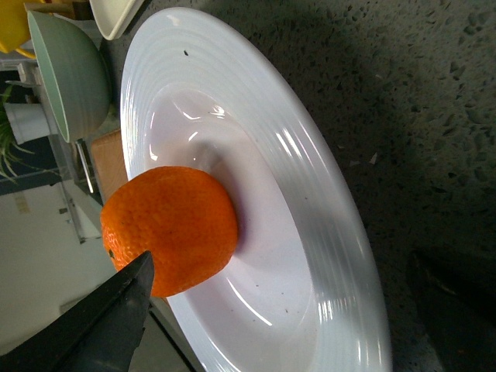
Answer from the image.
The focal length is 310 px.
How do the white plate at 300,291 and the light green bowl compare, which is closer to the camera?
The white plate
